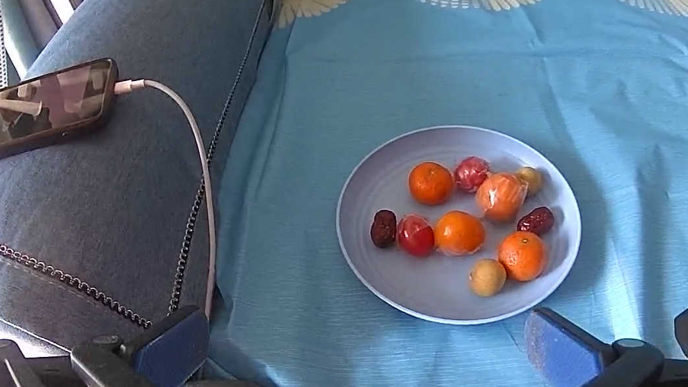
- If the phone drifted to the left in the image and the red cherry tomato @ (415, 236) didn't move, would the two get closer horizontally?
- No.
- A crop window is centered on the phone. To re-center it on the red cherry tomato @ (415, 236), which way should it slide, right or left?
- Right.
